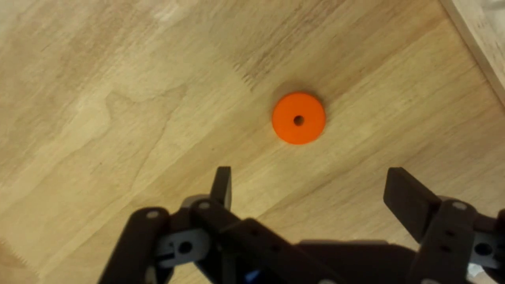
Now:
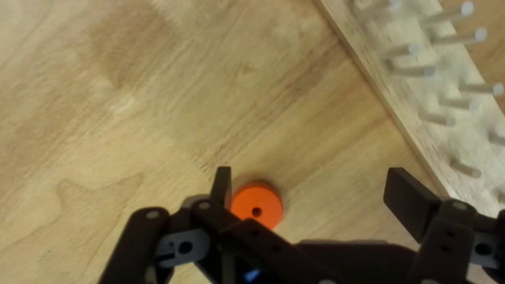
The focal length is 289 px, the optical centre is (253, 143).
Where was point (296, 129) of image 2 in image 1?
[342, 33]
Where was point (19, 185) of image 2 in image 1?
[73, 97]
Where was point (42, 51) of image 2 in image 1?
out of view
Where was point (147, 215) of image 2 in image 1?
on the gripper
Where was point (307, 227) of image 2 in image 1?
[350, 141]
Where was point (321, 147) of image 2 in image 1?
[368, 53]
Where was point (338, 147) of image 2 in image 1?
[387, 52]
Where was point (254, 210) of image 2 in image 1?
[296, 118]
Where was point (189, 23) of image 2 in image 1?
out of view
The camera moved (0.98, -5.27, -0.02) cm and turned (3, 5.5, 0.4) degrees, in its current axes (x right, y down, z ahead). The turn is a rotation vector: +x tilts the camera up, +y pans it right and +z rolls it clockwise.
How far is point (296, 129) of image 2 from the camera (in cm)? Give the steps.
In image 1: (342, 33)
Lens distortion: small
Corrected for the turn = (342, 33) rotated by (-3, -5.5, -0.4) degrees = (310, 52)
Shift in y = 52 - 129 = -77 px
Pixels from centre = 52 - 143 = -91 px
Depth = (focal length · move down - pixels from centre · move ahead) / shift = (289 · (-5.27) - (-91) · (-0.02)) / (-77) = (-1523.03 - 1.82) / (-77) = -1524.85 / (-77) = 19.8 cm
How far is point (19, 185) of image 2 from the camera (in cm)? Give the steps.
In image 1: (73, 97)
Lens distortion: small
Corrected for the turn = (73, 97) rotated by (-3, -5.5, -0.4) degrees = (33, 111)
Shift in y = 111 - 185 = -74 px
Pixels from centre = 111 - 143 = -32 px
Depth = (focal length · move down - pixels from centre · move ahead) / shift = (289 · (-5.27) - (-32) · (-0.02)) / (-74) = (-1523.03 - 0.64) / (-74) = -1523.67 / (-74) = 20.6 cm
